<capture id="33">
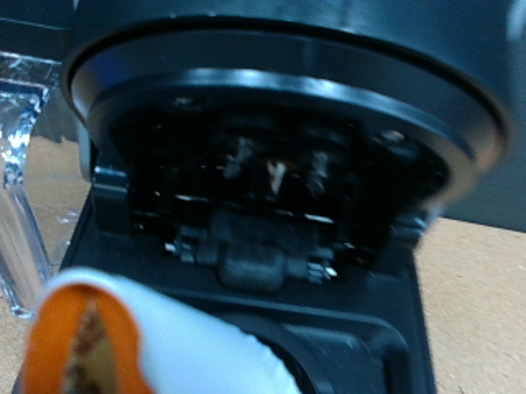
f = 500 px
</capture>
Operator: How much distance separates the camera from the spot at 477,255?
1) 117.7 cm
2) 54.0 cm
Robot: 2
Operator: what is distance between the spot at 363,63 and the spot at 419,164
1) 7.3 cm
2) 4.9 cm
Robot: 2
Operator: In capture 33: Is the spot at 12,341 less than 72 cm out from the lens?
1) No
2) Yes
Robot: 2
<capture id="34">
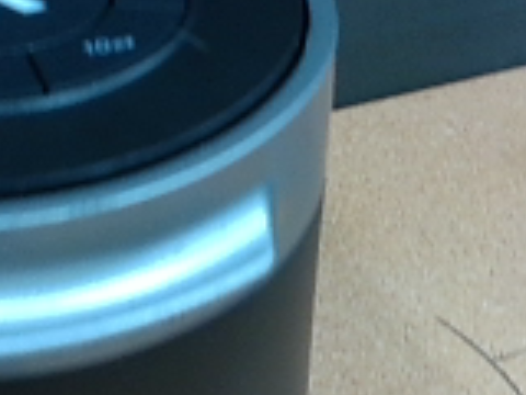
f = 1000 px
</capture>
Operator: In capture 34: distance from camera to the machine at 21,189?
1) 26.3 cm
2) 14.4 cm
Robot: 2
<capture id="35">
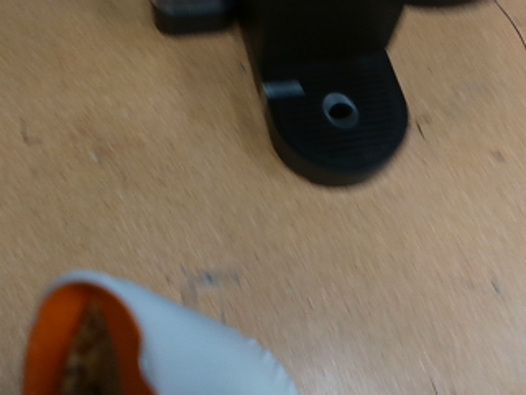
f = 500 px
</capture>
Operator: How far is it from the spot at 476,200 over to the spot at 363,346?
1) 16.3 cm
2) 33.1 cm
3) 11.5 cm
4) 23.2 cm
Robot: 1
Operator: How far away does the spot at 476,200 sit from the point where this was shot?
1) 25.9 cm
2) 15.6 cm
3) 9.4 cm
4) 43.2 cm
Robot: 4
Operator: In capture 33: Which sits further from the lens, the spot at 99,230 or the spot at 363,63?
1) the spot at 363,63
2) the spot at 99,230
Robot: 2
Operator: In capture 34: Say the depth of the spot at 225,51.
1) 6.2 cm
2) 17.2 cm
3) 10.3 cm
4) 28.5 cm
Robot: 2
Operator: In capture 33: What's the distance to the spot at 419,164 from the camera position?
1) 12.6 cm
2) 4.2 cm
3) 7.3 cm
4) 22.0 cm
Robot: 1
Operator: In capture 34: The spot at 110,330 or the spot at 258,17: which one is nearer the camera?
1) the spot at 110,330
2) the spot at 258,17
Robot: 1
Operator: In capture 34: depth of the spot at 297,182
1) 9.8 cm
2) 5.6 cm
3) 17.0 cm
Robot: 3
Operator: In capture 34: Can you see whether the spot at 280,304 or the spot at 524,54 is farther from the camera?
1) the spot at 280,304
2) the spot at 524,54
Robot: 2
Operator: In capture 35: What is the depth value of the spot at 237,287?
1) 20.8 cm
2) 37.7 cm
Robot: 2
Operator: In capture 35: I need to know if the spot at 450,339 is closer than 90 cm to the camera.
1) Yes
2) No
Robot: 1
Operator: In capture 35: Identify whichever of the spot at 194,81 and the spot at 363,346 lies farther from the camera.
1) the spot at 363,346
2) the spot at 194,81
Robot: 2
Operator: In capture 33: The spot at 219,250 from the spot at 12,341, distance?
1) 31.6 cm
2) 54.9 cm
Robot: 1
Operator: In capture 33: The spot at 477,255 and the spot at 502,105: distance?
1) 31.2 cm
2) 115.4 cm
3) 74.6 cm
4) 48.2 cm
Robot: 4
